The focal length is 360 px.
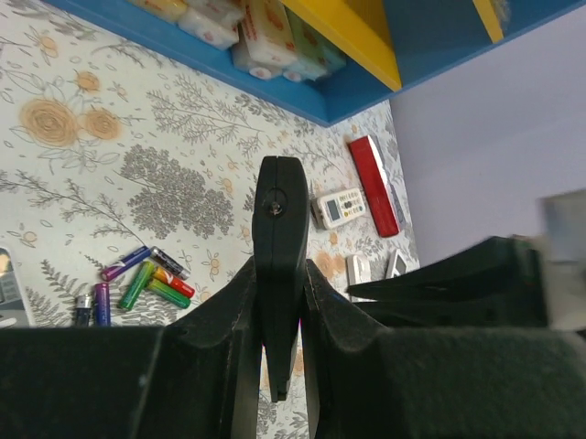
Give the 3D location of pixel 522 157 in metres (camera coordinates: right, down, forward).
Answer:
(0.489, -0.135, 0.735)

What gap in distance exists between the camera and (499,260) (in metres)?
0.215

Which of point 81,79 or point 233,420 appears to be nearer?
point 233,420

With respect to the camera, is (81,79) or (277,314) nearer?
(277,314)

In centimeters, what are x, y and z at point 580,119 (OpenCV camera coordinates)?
(56.4, -19.9, 68.0)

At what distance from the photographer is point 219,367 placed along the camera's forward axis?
0.049 meters

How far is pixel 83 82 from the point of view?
307mm

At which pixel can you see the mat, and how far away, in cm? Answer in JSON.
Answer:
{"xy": [206, 247], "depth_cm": 36.5}

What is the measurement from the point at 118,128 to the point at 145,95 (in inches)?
2.04

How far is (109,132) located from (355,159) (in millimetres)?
447

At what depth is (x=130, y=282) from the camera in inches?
11.67

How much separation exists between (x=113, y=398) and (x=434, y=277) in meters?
0.248

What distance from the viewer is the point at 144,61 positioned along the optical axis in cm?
36.0

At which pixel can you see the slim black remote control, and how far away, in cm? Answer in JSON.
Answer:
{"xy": [279, 201], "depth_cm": 8.7}

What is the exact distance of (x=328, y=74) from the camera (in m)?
0.589

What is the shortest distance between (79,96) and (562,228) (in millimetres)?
351

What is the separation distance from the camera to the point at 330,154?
0.607m

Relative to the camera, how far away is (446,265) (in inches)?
9.66

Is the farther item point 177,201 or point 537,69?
point 537,69
